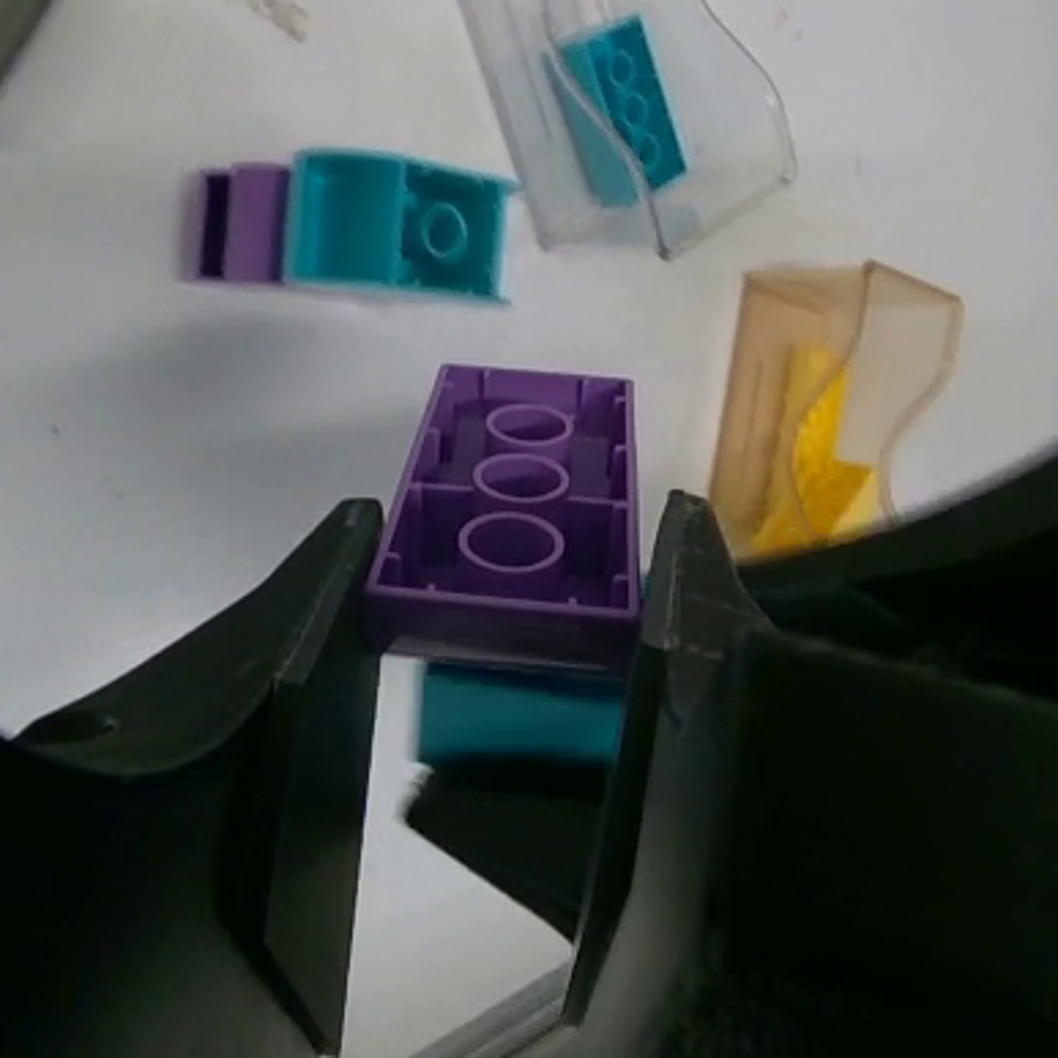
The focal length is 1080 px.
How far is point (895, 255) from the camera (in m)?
0.56
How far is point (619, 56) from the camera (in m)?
0.40
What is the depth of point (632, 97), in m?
0.40
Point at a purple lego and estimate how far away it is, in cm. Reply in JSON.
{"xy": [509, 550], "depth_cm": 13.8}
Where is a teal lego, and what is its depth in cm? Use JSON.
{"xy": [389, 222], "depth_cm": 25.1}
